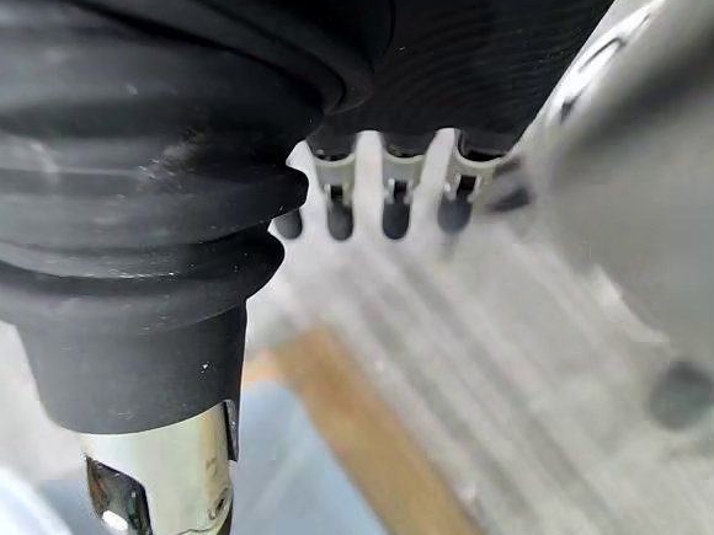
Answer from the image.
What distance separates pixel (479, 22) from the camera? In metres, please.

0.062 metres

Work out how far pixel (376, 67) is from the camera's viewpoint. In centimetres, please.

6.9 centimetres

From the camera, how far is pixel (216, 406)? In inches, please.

2.7 inches

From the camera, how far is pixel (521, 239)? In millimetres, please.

572 millimetres

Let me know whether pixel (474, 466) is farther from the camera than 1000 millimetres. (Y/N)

N

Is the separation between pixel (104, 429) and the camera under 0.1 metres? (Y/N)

Y

